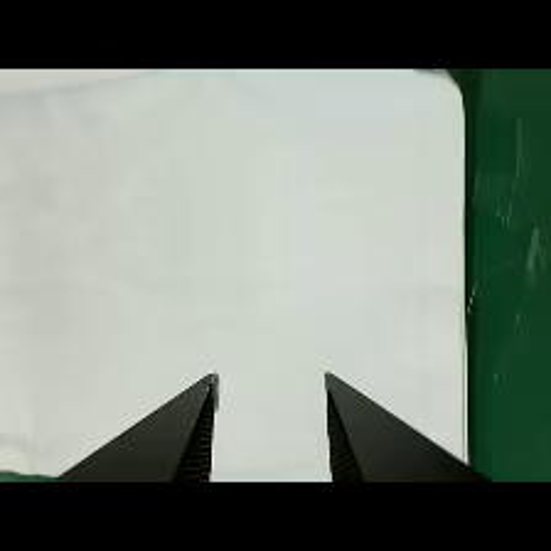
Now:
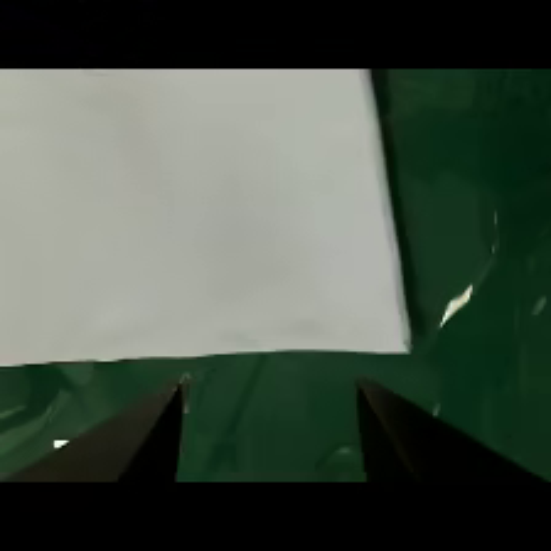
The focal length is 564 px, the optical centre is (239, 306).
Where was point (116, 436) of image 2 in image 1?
on the gripper
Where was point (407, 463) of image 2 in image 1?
on the gripper
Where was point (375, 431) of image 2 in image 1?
on the gripper
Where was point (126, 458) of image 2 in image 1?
on the gripper
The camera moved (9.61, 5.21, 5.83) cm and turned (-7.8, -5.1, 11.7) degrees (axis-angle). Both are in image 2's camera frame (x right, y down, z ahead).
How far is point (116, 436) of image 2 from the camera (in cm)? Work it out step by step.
Same point in image 1: it moves with the camera, so can't triangulate
Depth ≈ 12.2 cm
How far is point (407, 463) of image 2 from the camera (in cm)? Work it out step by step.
Same point in image 1: it moves with the camera, so can't triangulate
Depth ≈ 12.3 cm
